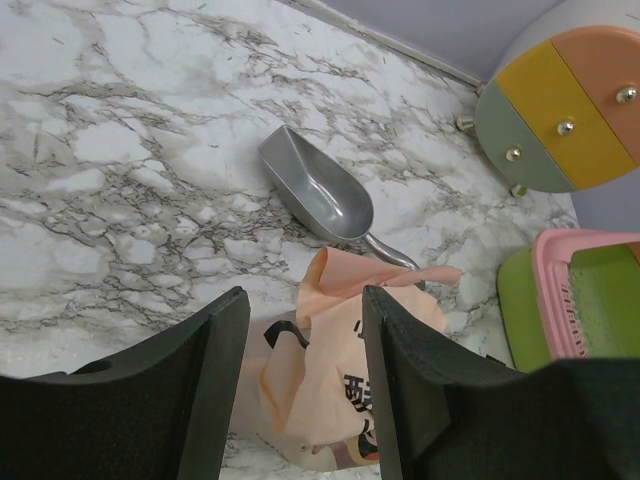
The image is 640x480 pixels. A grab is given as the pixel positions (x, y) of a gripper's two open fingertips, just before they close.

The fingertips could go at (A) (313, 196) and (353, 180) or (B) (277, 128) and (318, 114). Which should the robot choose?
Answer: A

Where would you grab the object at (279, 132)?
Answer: [[311, 252], [312, 209]]

